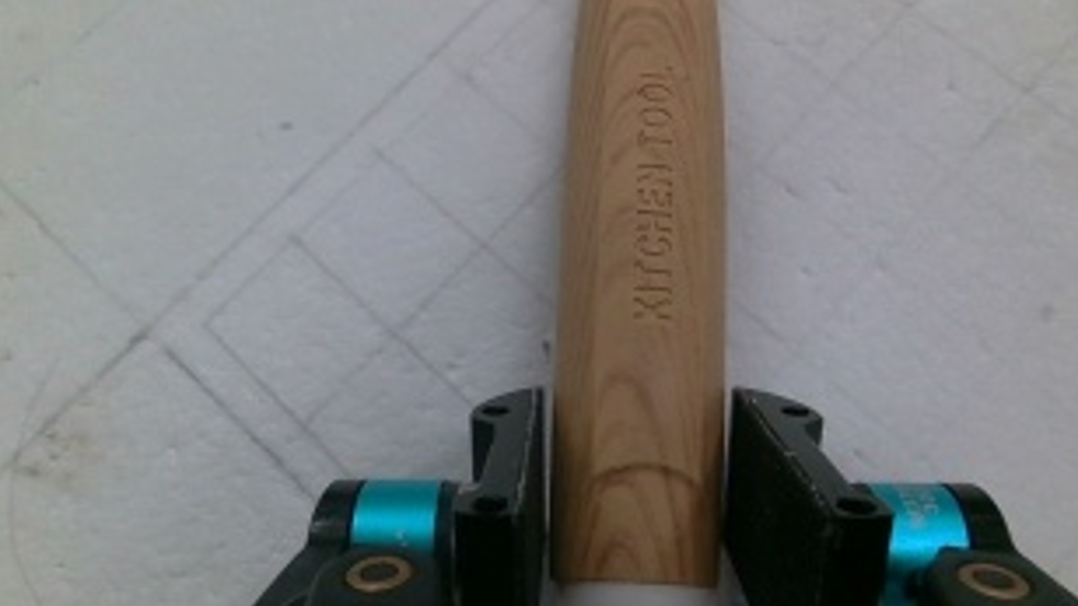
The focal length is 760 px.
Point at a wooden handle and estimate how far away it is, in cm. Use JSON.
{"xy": [635, 260], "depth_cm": 8.8}
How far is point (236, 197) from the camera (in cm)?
12.4
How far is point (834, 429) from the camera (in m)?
0.112
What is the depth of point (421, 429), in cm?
11.4
